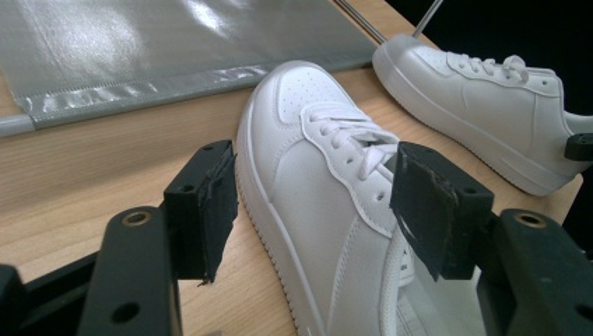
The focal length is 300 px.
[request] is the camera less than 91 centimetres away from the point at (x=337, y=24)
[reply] yes
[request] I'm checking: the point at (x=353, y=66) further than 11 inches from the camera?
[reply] yes
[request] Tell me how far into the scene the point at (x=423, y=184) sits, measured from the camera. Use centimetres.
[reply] Close to 8.9 centimetres.
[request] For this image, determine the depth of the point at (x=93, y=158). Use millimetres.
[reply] 200 millimetres from the camera.
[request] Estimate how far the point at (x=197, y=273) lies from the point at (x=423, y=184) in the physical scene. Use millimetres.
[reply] Straight line: 68 millimetres.
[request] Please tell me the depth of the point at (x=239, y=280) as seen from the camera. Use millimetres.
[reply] It's 191 millimetres away.
